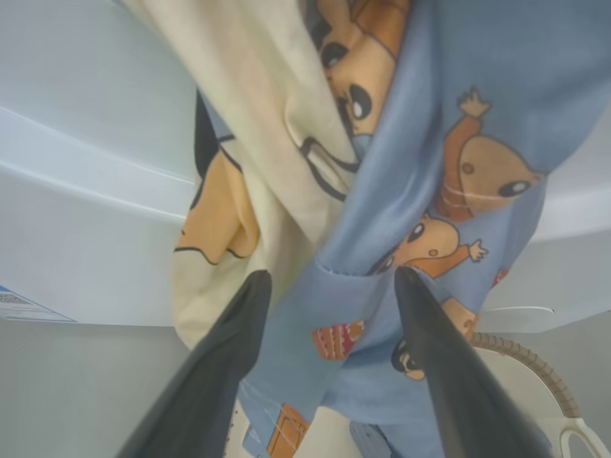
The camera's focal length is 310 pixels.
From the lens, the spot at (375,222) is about 8.7 centimeters away.
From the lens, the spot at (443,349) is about 7.0 centimeters away.
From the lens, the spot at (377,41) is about 7.3 centimeters away.
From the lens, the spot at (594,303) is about 23.0 centimeters away.
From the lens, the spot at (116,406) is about 29.9 centimeters away.
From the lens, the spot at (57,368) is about 31.0 centimeters away.
